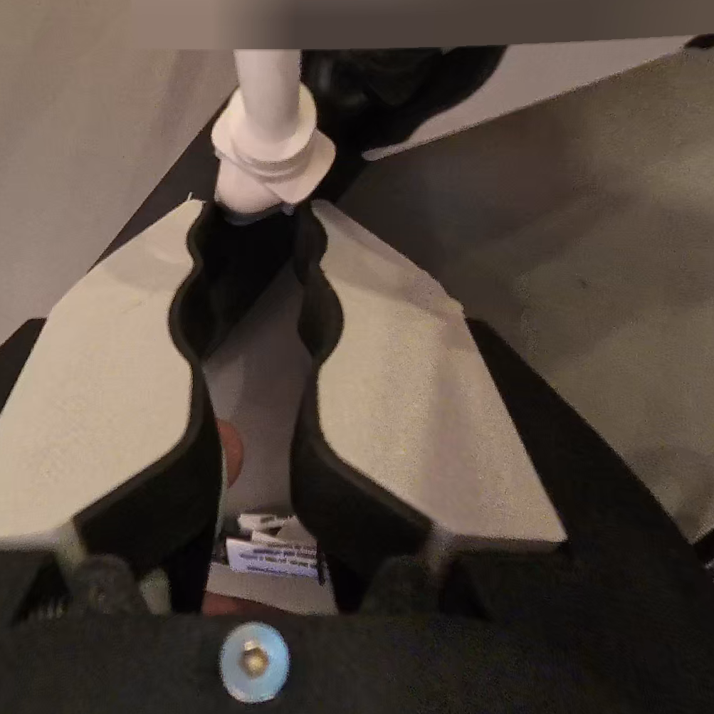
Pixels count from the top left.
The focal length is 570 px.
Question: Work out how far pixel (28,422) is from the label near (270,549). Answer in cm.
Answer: I get 12.2 cm.

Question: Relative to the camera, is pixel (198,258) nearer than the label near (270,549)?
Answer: Yes

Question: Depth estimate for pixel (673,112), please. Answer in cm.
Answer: Roughly 17.2 cm from the viewpoint.

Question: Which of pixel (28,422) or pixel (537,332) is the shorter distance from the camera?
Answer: It looks like pixel (28,422) is nearer.

